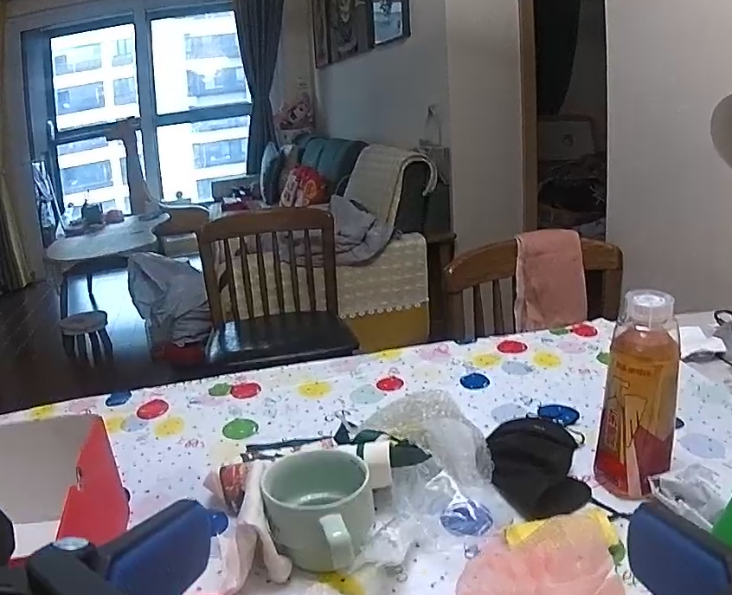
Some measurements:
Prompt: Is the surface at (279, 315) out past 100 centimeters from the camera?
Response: yes

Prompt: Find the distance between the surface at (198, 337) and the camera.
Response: 273 centimeters

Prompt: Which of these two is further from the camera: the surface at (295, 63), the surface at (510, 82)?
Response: the surface at (295, 63)

